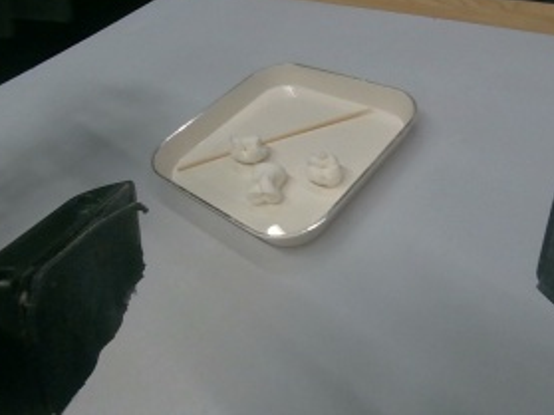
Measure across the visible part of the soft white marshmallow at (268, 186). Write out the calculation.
Real size ≈ 2.7 cm
Endpoints: (268, 163), (268, 203)
Size in the image = 203 − 163 = 40 px
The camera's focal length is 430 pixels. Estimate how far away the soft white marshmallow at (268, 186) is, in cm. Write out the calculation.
Depth = focal length × real size / size in the image = 430 × 2.7 / 40 = 29.0 cm
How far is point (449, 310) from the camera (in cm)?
20.3
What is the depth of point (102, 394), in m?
0.209
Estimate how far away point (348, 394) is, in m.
0.186
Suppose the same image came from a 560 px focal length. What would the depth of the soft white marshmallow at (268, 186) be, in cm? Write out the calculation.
Depth = focal length × real size / size in the image = 560 × 2.7 / 40 = 37.8 cm
